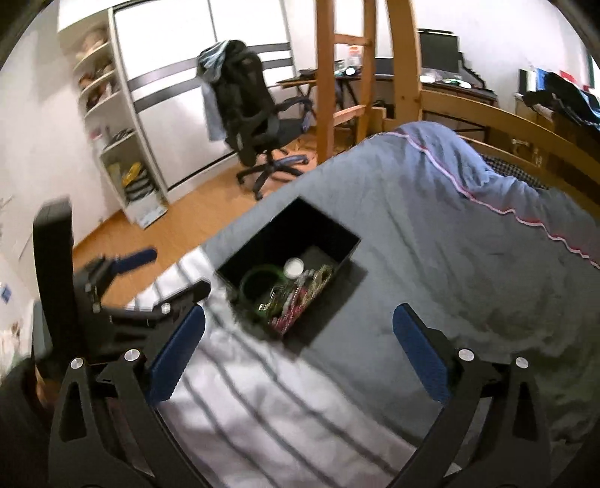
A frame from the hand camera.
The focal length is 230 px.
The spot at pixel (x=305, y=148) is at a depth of 216 centimeters.
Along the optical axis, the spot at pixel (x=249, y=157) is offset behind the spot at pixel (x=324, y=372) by 118 centimeters.
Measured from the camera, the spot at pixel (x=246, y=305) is 27 centimeters away.
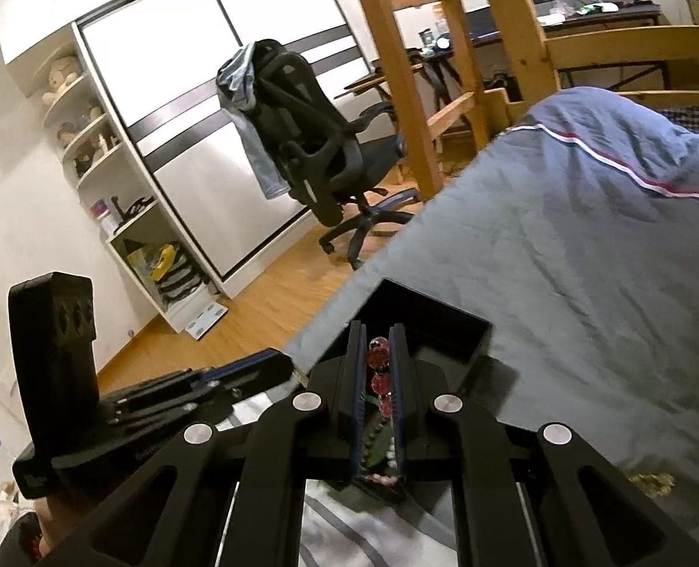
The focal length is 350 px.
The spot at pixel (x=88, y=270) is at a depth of 186 centimeters.
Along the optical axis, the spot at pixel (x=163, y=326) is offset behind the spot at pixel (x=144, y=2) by 87 centimeters.
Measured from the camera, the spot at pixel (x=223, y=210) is 197 centimeters away.
